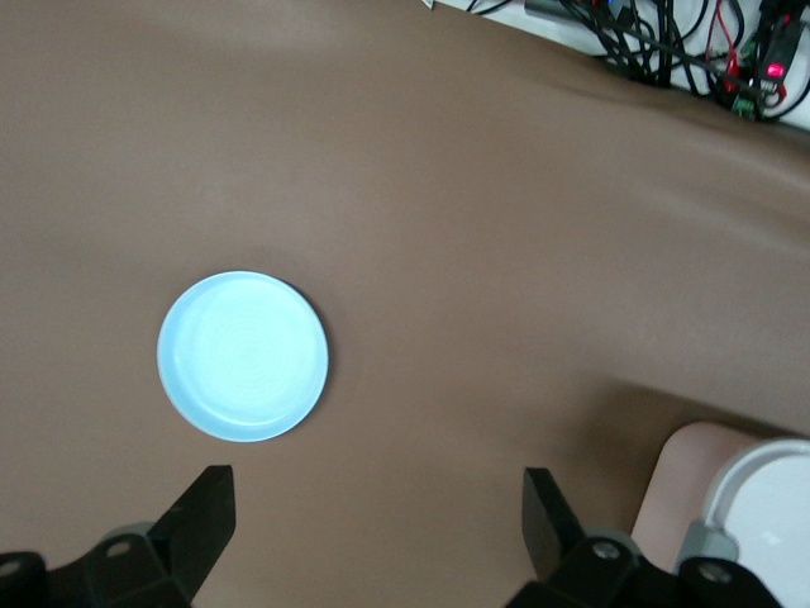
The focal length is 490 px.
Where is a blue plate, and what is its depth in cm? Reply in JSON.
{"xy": [243, 354], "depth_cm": 54.0}
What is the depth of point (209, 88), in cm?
52.5
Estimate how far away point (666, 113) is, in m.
0.508
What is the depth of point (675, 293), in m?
0.523
